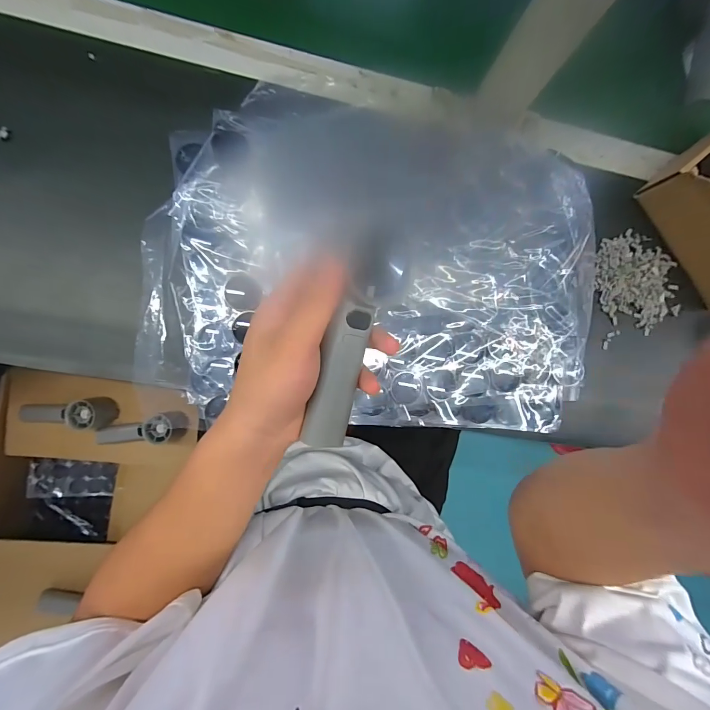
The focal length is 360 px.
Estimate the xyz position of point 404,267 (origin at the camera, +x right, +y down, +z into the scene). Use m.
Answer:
(0.046, -0.082, 0.340)

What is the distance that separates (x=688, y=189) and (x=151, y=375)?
0.515m

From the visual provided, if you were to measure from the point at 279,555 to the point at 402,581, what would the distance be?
96mm

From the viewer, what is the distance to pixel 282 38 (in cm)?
70.3

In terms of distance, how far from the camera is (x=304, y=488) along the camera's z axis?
1.349ft

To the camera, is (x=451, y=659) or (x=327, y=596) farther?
(x=327, y=596)

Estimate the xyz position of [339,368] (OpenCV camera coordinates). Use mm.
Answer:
(-11, 9, 246)

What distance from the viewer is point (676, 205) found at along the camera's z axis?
1.198 ft

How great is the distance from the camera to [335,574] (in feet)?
0.849

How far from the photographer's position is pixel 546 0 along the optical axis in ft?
0.898

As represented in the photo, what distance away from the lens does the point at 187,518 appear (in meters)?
0.240

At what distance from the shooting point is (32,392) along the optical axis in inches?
26.97

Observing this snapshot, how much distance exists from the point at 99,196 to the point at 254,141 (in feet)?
0.627

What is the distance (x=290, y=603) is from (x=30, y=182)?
431 millimetres

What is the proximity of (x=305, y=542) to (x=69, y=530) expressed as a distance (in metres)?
0.835

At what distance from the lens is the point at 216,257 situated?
315 millimetres

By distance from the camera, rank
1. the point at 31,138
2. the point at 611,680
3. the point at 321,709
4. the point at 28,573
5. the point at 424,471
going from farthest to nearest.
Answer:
the point at 28,573 → the point at 424,471 → the point at 31,138 → the point at 611,680 → the point at 321,709

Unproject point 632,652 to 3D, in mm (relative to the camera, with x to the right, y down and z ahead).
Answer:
(159, 170, 208)

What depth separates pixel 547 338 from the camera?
0.349 m

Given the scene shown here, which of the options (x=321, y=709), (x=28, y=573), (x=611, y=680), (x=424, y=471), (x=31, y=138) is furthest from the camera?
(x=28, y=573)

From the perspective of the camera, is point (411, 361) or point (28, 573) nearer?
point (411, 361)

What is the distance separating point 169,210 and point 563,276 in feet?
1.181
